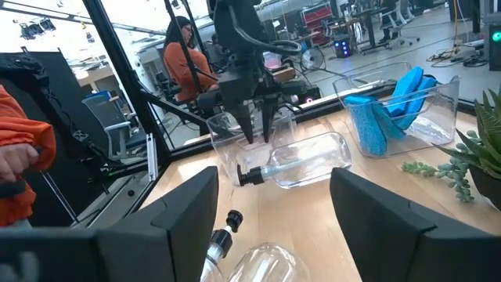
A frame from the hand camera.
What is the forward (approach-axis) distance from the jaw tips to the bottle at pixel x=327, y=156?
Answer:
0.27 m
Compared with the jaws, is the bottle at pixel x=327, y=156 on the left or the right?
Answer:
right
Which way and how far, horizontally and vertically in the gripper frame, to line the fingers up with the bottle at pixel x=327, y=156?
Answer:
0.11 m to the right, 0.11 m down
